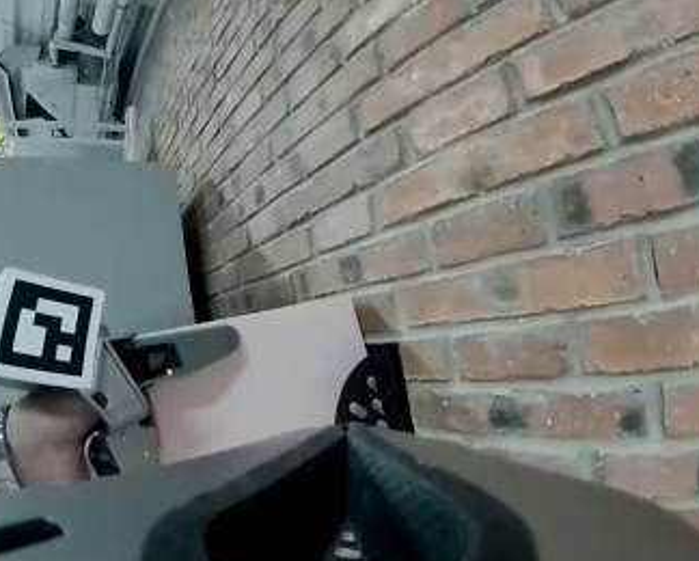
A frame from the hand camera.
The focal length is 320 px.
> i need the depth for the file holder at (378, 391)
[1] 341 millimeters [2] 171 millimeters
1
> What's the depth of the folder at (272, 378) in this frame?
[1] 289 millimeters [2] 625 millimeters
1
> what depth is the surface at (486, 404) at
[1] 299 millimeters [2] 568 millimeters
1
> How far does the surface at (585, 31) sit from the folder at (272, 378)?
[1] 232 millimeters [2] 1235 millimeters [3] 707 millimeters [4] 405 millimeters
4
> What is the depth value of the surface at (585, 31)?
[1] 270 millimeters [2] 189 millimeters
2
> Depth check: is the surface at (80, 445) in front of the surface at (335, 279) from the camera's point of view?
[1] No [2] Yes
2
